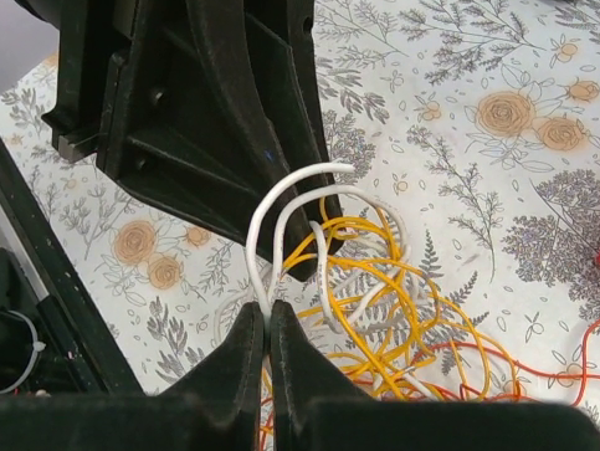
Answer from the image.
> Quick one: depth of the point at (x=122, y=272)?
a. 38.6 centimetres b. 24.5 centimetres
a
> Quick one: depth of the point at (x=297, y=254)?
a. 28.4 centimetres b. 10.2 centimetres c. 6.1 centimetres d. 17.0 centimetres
d
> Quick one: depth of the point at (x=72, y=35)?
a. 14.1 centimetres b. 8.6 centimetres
a
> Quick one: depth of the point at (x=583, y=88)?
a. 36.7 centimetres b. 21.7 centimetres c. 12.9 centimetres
a
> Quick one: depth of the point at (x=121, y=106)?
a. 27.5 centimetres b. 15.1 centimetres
b
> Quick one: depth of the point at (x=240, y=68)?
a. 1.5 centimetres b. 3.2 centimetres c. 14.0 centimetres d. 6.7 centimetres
c
